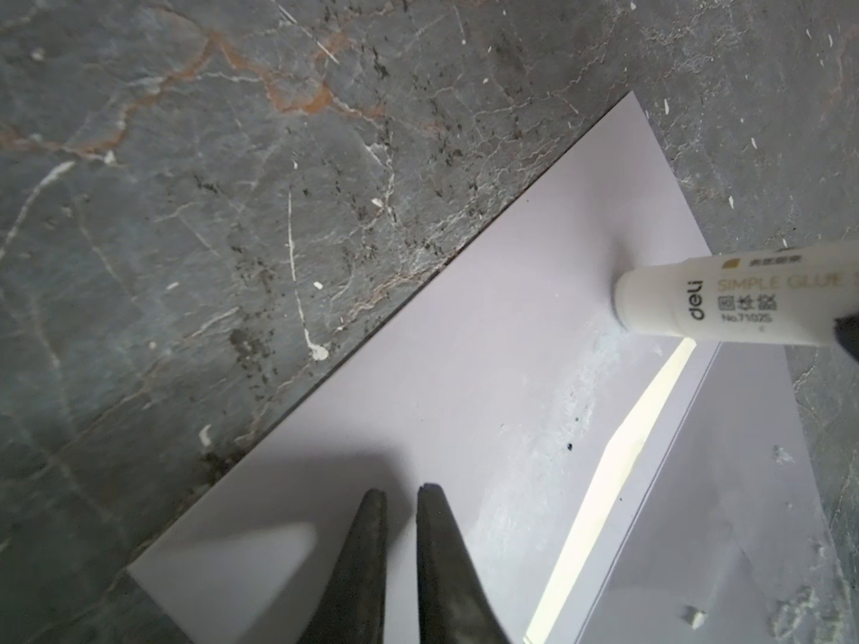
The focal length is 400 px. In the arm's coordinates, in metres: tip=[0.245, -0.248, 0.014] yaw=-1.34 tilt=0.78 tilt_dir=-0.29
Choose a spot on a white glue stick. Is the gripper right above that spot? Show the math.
White glue stick: pixel (773, 298)
Going straight down, the gripper lands at: (388, 511)
Error right in the picture ≈ 0.089 m
Error up in the picture ≈ 0.049 m
Picture right, in the arm's axes = (cos(yaw), sin(yaw)) = (cos(-1.34), sin(-1.34)) = (0.229, -0.973)
Picture up, in the arm's axes = (-sin(yaw), cos(yaw)) = (0.973, 0.229)
Move = error right × picture right + error up × picture up = 0.089 × (0.229, -0.973) + 0.049 × (0.973, 0.229) = (0.068, -0.075) m
Goal = tip + move = (0.245, -0.248) + (0.068, -0.075) = (0.313, -0.323) m
Length of the move = √(0.068² + (-0.075)²) = 0.101 m
Lined up (within 0.02 m)? 0.101 ≥ 0.02, so no
